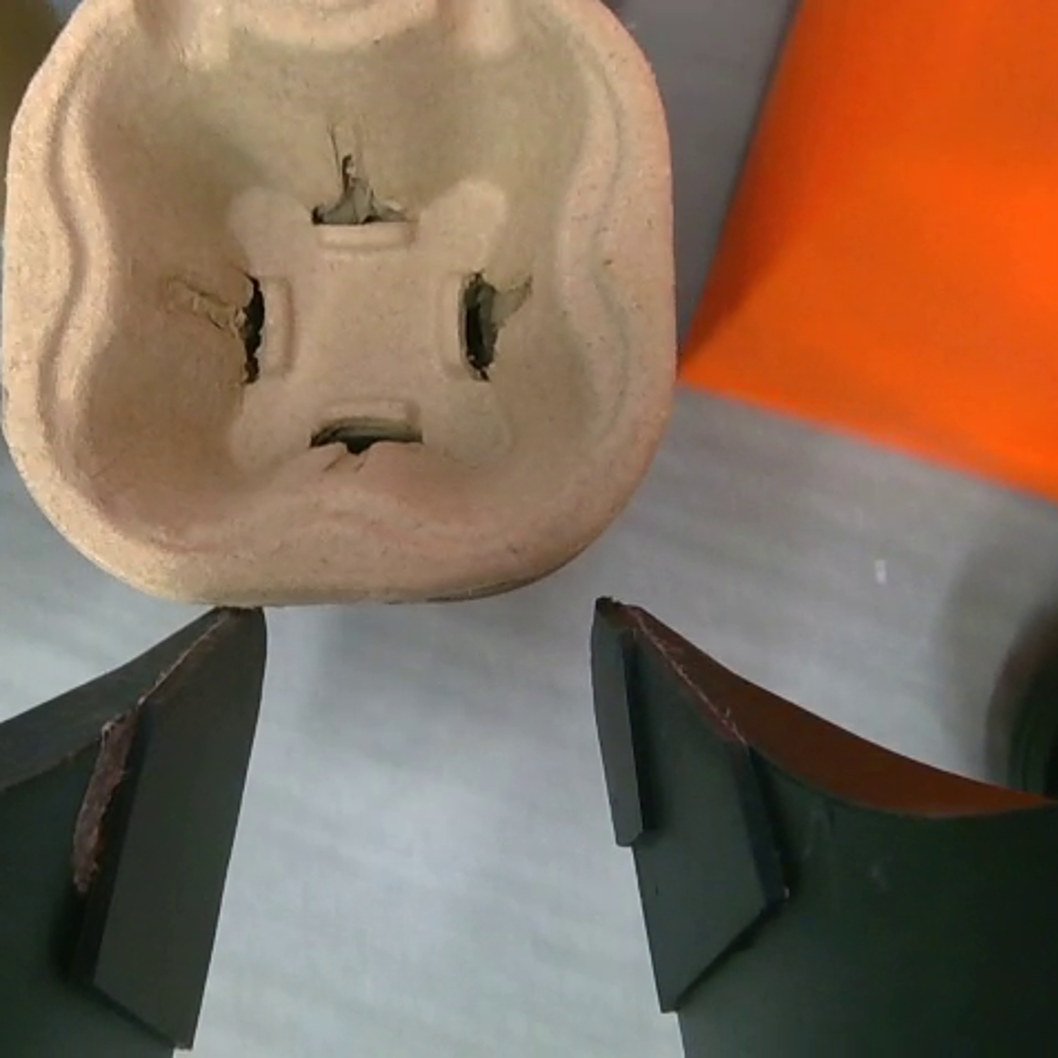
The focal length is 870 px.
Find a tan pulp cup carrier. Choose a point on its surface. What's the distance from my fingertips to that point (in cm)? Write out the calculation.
Where the fingertips would meet: pixel (429, 629), depth ≈ 14.9 cm
Tan pulp cup carrier: pixel (341, 241), depth ≈ 17.1 cm
Forward = object depth − fingertip depth = 17.1 − 14.9 = 2.2 cm
Right of the fingertips ≈ -1.8 cm
Down from the fingertips ≈ -7.3 cm
Distance = √(forward² + right² + down²) = √(2.2² + (-1.8)² + (-7.3)²) = 7.8 cm
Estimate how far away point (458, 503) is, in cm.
13.2
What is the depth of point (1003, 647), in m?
0.222
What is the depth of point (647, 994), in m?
0.227
